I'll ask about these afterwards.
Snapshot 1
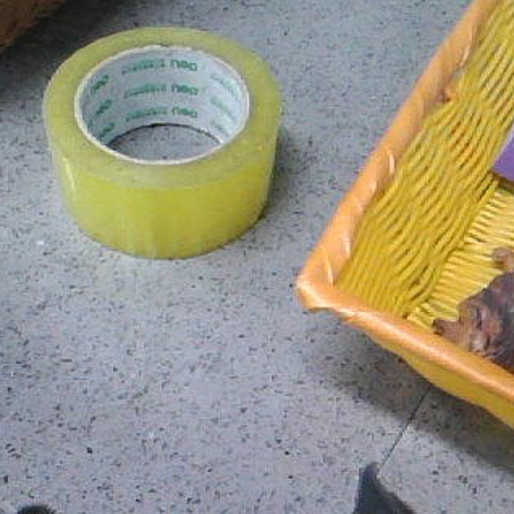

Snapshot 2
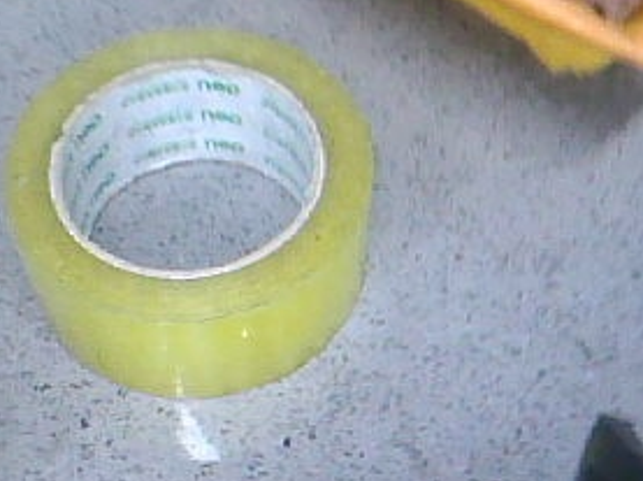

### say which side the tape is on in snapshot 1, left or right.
left

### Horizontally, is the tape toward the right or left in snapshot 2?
left

